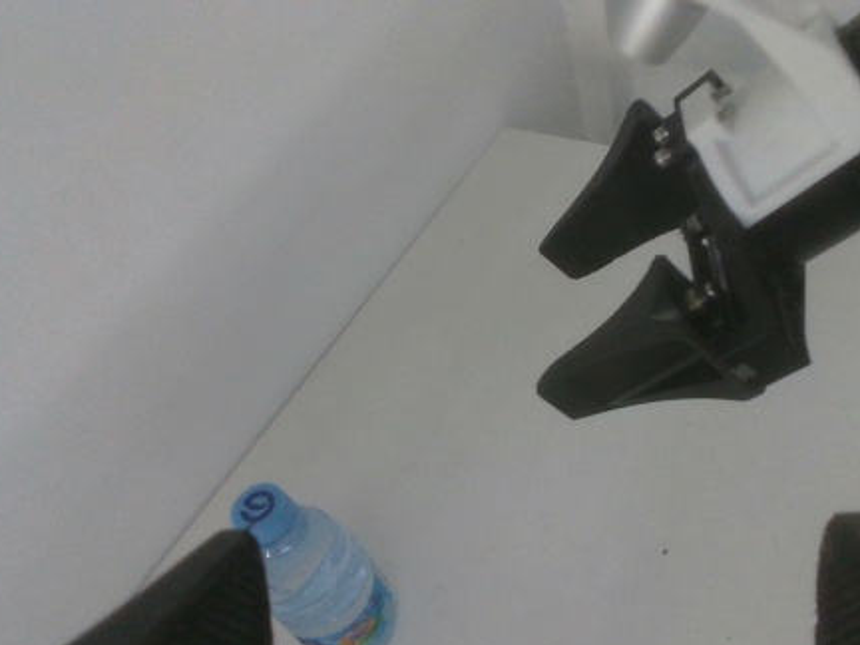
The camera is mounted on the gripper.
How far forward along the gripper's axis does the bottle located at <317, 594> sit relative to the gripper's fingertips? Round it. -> Roughly 32 cm.
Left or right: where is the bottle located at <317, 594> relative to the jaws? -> Left.
